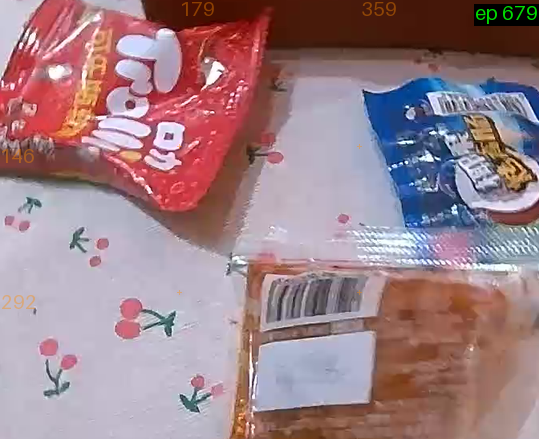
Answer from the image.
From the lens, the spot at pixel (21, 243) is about 184 mm away.
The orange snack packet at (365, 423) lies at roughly 133 mm from the camera.
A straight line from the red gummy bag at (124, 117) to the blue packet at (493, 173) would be 118 mm long.
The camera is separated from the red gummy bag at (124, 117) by 191 mm.
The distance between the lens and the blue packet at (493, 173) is 177 mm.
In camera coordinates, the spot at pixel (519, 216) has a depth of 171 mm.
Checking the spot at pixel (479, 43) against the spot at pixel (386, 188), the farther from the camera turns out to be the spot at pixel (479, 43).
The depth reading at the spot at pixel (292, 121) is 205 mm.
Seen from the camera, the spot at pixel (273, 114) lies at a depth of 206 mm.
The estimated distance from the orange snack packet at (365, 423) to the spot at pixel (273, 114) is 114 mm.
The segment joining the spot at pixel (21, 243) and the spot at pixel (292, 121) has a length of 99 mm.
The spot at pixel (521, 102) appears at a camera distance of 201 mm.
